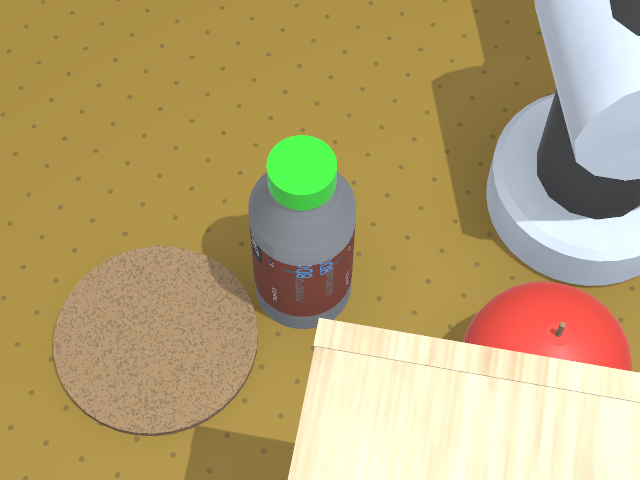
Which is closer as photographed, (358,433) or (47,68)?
(358,433)

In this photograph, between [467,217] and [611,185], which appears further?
[467,217]

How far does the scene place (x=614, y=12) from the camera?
497mm

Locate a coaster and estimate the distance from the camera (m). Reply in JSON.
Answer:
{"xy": [155, 340], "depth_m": 0.602}

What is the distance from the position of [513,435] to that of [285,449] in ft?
0.664

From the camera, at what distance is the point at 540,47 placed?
0.693 meters

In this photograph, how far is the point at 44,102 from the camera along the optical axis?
67.3 cm

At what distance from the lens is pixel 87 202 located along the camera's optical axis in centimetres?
64.3

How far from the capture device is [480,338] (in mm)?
544

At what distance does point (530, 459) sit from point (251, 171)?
0.983 feet

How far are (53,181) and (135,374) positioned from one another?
0.403ft

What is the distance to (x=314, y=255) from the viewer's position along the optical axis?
0.541m

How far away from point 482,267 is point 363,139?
0.322 ft

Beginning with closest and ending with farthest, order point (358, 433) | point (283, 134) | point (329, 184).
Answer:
1. point (358, 433)
2. point (329, 184)
3. point (283, 134)

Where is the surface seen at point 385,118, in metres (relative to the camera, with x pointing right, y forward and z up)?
(0.036, 0.670, 0.067)

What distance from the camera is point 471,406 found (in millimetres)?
402

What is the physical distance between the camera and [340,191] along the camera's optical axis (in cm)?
53.6

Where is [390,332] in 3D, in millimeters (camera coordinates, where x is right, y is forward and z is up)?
(24, 414, -31)
